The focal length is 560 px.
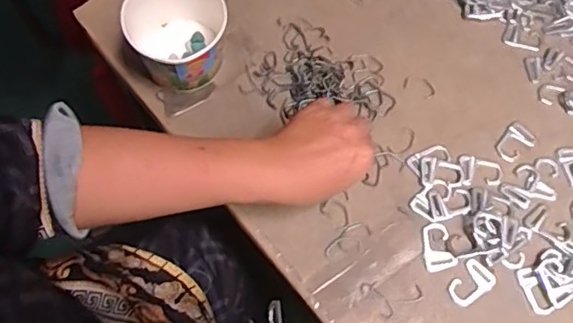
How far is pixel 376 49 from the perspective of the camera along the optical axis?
0.588m

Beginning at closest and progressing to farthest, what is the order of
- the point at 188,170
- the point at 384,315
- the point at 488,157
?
the point at 188,170
the point at 384,315
the point at 488,157

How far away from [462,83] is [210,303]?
13.60 inches

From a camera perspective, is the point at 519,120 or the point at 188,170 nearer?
the point at 188,170

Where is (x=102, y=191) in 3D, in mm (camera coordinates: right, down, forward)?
(-140, 23, 429)

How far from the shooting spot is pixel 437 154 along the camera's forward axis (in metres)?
0.552

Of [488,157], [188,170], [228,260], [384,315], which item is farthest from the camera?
[228,260]

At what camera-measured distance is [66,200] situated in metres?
0.402

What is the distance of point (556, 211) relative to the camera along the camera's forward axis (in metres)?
0.537

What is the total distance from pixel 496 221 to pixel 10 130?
1.348 ft

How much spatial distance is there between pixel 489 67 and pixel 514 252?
19.7cm

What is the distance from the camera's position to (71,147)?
40.3 cm

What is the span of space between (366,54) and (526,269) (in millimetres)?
260

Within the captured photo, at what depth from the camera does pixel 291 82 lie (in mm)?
571

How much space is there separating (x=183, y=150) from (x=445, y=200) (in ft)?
0.838

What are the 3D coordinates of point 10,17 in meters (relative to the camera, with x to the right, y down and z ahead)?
(-0.749, -0.390, 1.526)

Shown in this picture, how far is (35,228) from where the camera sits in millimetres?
401

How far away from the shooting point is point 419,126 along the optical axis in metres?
0.563

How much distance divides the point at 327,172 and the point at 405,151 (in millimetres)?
132

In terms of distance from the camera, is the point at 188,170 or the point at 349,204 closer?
the point at 188,170

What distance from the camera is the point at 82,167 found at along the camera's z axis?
42.5cm

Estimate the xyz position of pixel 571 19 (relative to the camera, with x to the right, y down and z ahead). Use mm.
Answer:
(309, -154, 609)
